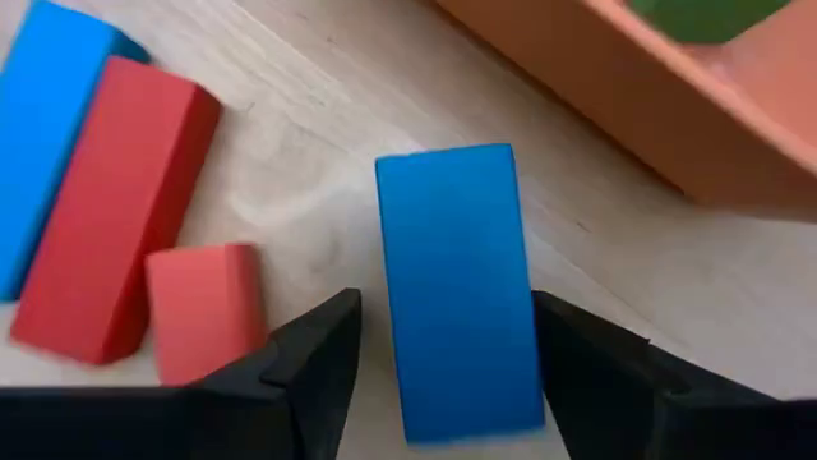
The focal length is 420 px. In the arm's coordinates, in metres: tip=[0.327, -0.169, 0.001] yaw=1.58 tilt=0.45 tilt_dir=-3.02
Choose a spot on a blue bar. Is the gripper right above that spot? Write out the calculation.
Blue bar: at (455, 281)
Going straight down, the gripper lands at: (448, 302)
Gap right in the image ≈ 0.000 m
Gap up in the image ≈ 0.006 m
Image right, in the arm's axes = (cos(yaw), sin(yaw)) = (cos(1.58), sin(1.58)) = (-0.009, 1.000)
Image up, in the arm's axes = (-sin(yaw), cos(yaw)) = (-1.000, -0.009)
Move = gap right * image right + gap up * image up = 0.000 * (-0.009, 1.000) + 0.006 * (-1.000, -0.009) = (-0.006, 0.000) m
Goal = tip + move = (0.327, -0.169) + (-0.006, 0.000) = (0.321, -0.169) m
Distance to move = sqrt((-0.006)^2 + 0.000^2) = 0.006 m
Lined up (within 0.02 m)? 0.006 < 0.02, so yes
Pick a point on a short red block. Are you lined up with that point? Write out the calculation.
Short red block: at (204, 307)
Going straight down, the gripper lands at: (448, 302)
Gap right in the image ≈ -0.064 m
Gap up in the image ≈ -0.001 m
Image right, in the arm's axes = (cos(yaw), sin(yaw)) = (cos(1.58), sin(1.58)) = (-0.009, 1.000)
Image up, in the arm's axes = (-sin(yaw), cos(yaw)) = (-1.000, -0.009)
Move = gap right * image right + gap up * image up = -0.064 * (-0.009, 1.000) + (-0.001) * (-1.000, -0.009) = (0.002, -0.064) m
Goal = tip + move = (0.327, -0.169) + (0.002, -0.064) = (0.329, -0.233) m
Distance to move = sqrt(0.002^2 + (-0.064)^2) = 0.064 m
Lined up (within 0.02 m)? 0.064 >= 0.02, so no
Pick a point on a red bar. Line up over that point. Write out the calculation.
Red bar: at (115, 210)
Going straight down, the gripper lands at: (448, 302)
Gap right in the image ≈ -0.087 m
Gap up in the image ≈ 0.024 m
Image right, in the arm's axes = (cos(yaw), sin(yaw)) = (cos(1.58), sin(1.58)) = (-0.009, 1.000)
Image up, in the arm's axes = (-sin(yaw), cos(yaw)) = (-1.000, -0.009)
Move = gap right * image right + gap up * image up = -0.087 * (-0.009, 1.000) + 0.024 * (-1.000, -0.009) = (-0.023, -0.087) m
Goal = tip + move = (0.327, -0.169) + (-0.023, -0.087) = (0.304, -0.256) m
Distance to move = sqrt((-0.023)^2 + (-0.087)^2) = 0.090 m
Already lined up (within 0.02 m)? 0.090 >= 0.02, so no
